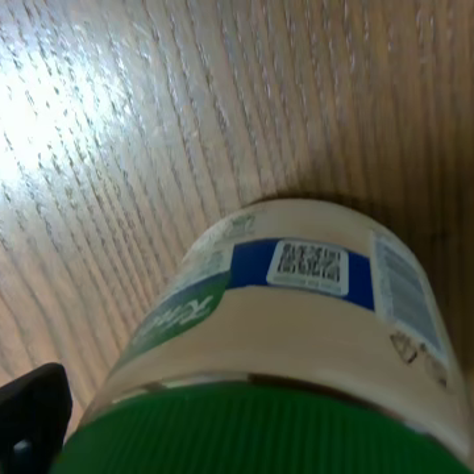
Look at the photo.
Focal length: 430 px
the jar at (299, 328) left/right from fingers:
Right 0.2 inches.
